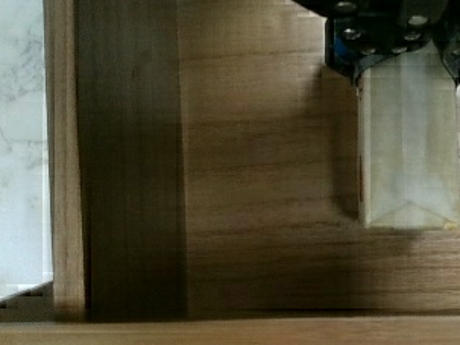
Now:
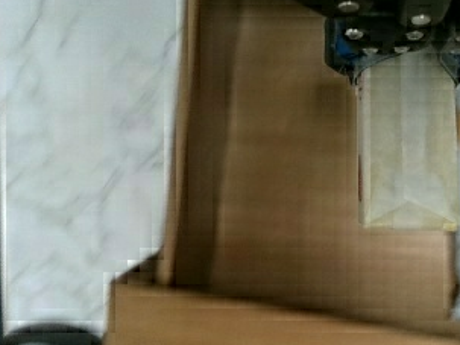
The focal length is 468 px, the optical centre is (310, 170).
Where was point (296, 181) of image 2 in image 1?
[316, 121]
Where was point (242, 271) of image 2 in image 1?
[241, 308]
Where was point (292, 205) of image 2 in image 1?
[314, 166]
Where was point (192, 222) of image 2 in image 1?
[125, 202]
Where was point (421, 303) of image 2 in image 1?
out of view
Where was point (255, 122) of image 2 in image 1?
[226, 30]
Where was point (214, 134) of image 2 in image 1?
[153, 37]
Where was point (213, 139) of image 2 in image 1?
[150, 42]
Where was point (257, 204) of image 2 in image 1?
[251, 176]
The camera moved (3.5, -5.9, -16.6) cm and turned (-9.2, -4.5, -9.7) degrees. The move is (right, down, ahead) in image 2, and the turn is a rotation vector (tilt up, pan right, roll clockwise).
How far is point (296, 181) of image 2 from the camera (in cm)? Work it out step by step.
Same point in image 1: (316, 121)
Lens distortion: small
Corrected for the turn = (316, 121) rotated by (9.2, 4.5, 9.7) degrees = (369, 48)
Disparity in y = 48 − 181 = -133 px
Pixels from centre = 48 − 170 = -122 px
Depth = (focal length × move down − pixels from centre × move ahead) ÷ disparity = (468 × (-5.9) − (-122) × (-16.6)) ÷ (-133) = (-2761.2 − 2025.2) ÷ (-133) = -4786.4 ÷ (-133) = 36.0 cm
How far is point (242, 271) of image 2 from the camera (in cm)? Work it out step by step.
Same point in image 1: (241, 308)
Lens distortion: small
Corrected for the turn = (241, 308) rotated by (9.2, 4.5, 9.7) degrees = (265, 219)
Disparity in y = 219 − 271 = -52 px
Pixels from centre = 219 − 170 = 49 px
Depth = (focal length × move down − pixels from centre × move ahead) ÷ disparity = (468 × (-5.9) − 49 × (-16.6)) ÷ (-52) = (-2761.2 − (-813.4)) ÷ (-52) = -1947.8 ÷ (-52) = 37.5 cm
